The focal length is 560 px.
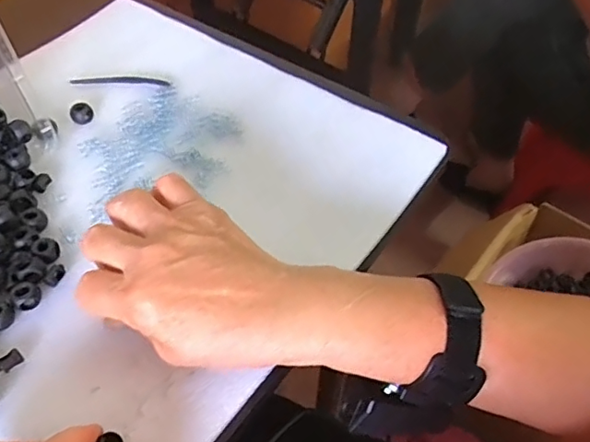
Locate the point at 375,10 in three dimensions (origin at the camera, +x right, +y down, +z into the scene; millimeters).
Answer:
(111, -289, 764)

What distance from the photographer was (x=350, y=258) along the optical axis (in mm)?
402

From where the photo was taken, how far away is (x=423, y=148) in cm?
43.6

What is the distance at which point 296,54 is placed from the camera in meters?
0.91

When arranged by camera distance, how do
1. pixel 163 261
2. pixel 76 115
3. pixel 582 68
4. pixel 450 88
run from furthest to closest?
pixel 450 88 > pixel 582 68 > pixel 76 115 > pixel 163 261

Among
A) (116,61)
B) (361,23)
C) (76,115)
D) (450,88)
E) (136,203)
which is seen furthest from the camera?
(450,88)

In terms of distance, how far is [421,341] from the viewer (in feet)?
0.99

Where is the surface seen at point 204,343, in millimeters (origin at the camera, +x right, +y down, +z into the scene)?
(-46, 62, 286)

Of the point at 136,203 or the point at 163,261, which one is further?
the point at 136,203

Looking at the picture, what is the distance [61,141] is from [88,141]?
0.02 metres

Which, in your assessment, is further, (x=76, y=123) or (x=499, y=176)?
(x=499, y=176)

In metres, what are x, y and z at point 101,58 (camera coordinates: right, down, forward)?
(-0.179, -0.150, 0.520)

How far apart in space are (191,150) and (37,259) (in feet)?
0.46

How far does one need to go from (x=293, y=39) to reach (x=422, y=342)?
72.5cm

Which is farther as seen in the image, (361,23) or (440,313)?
(361,23)

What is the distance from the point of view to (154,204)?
0.32 m

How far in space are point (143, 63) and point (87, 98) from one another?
0.07 meters

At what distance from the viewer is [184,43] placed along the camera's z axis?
1.734 ft

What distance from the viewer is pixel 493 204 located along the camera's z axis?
1.41 meters

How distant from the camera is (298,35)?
0.92m

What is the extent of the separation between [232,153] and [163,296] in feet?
0.62

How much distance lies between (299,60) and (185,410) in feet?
2.29

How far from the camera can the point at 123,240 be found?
0.30 m
